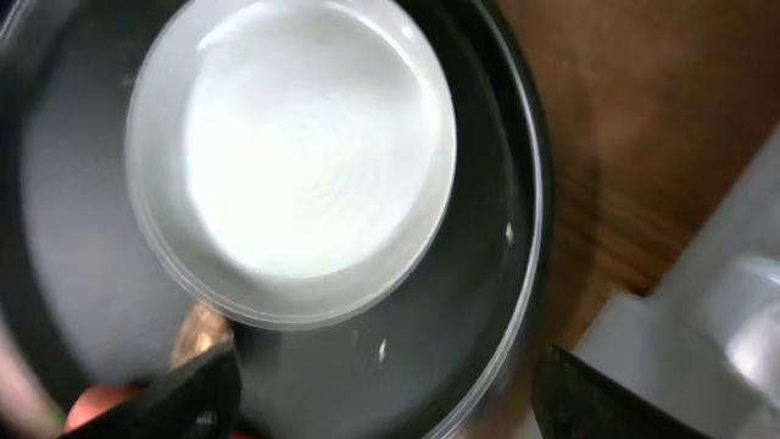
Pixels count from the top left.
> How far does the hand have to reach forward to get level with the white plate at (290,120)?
Around 15.3 centimetres forward.
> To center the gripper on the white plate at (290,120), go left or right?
Going by the photo, left.
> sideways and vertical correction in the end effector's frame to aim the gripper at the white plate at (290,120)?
Shift 5.5 centimetres left and 2.9 centimetres up.
